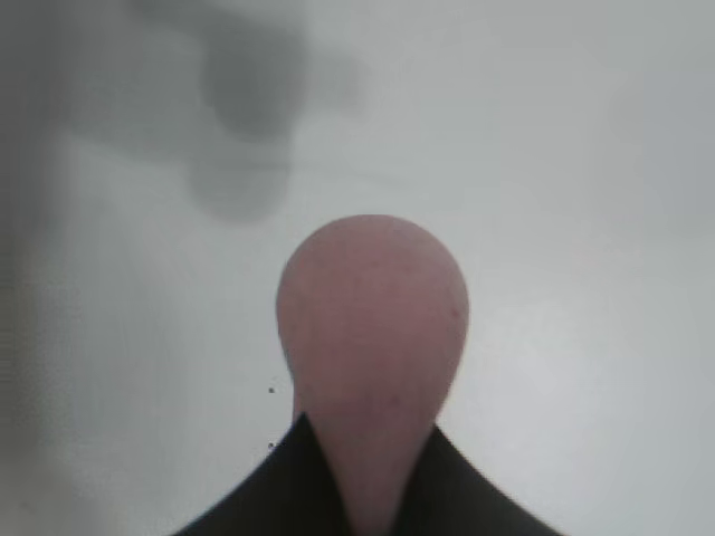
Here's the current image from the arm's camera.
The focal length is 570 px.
Prompt: Check if point <321, 480> is closer to camera than point <272, 316>.
Response: yes

Prompt: Looking at this photo, what's the depth of point <421, 207> (millimeters)?
Response: 292

Prompt: Estimate the camera's range to point <564, 451>. Answer in millimeters.
Response: 311

Prompt: How far away from the viewer does point <695, 190> sit (millimeters)?
Response: 290

Prompt: Tell me the distance from the viewpoint to point <520, 331>. Answer in millimeters.
Response: 302

